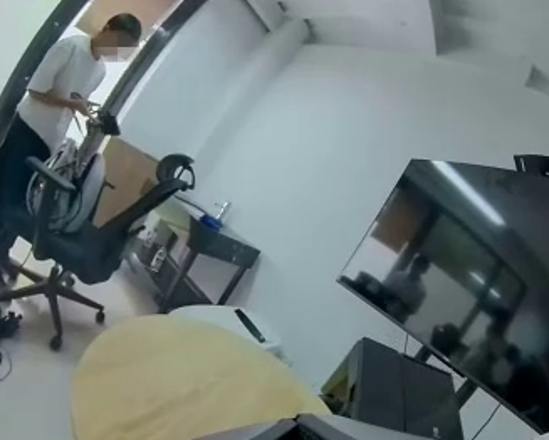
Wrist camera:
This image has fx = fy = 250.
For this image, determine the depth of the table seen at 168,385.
~34.3 centimeters
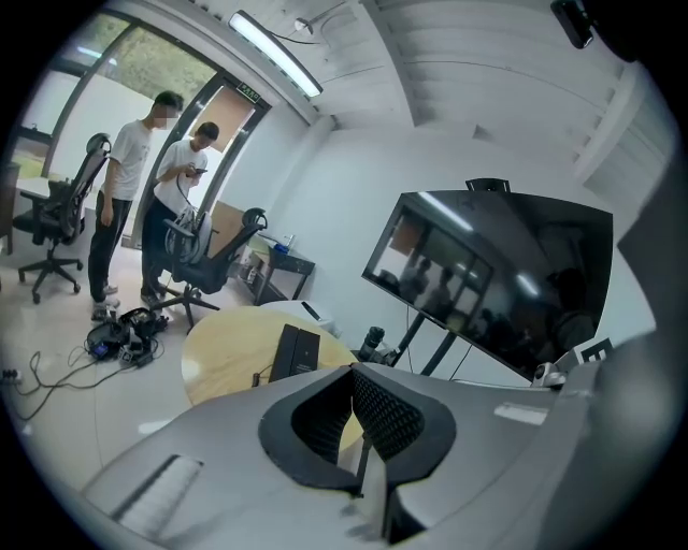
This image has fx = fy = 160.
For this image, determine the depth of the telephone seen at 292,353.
~38.2 centimeters
